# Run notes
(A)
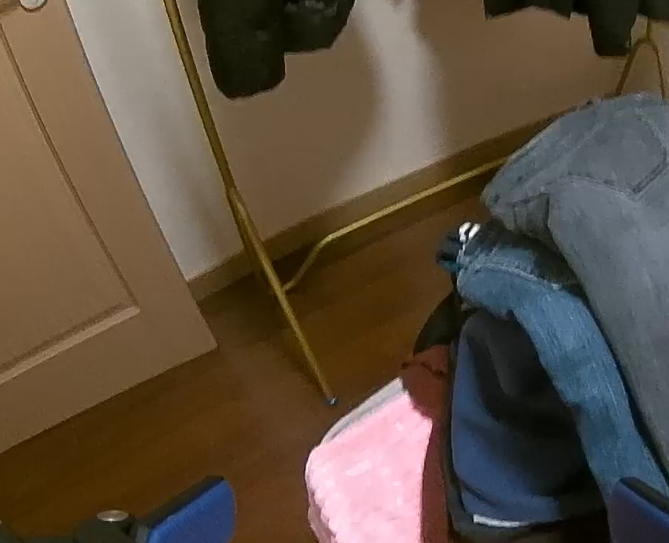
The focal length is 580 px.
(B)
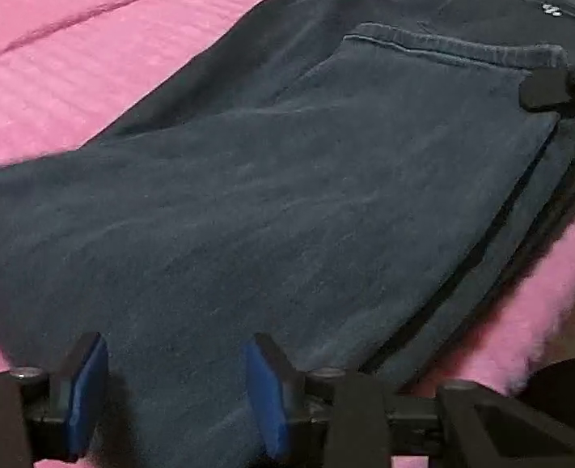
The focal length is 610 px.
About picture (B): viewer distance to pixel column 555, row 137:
0.29m
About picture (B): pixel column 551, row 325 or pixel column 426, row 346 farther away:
pixel column 551, row 325
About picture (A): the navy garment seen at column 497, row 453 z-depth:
0.42m
